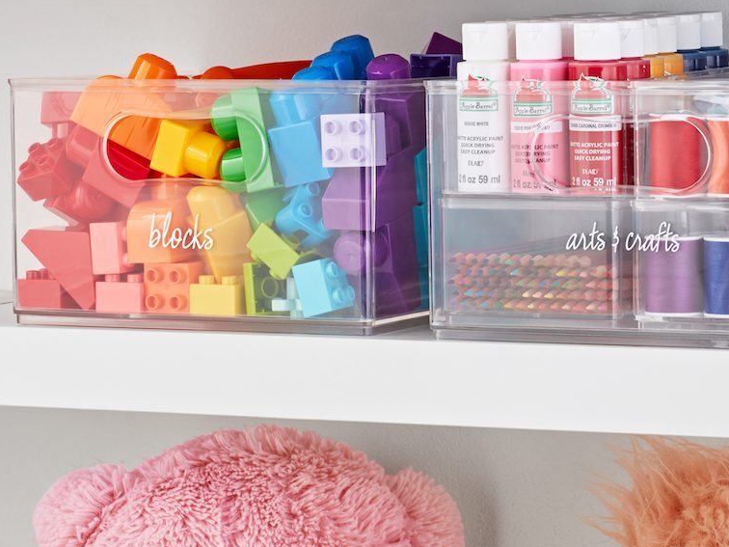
Q1. If I'm looking through this camera, how far away is the acrylic paint bottle at (x=482, y=110)? Answer in feet. Digits only.
A1. 4.0

Q2. Quick check: how far is the pink paint bottle at (x=539, y=108) from the toy building block at (x=249, y=138)? Answer in feet. Digits only.
A2. 0.6

Q3. How far away does the pink paint bottle at (x=539, y=108) sit from the point where this was shot? Answer in feet. Digits only.
A3. 3.9

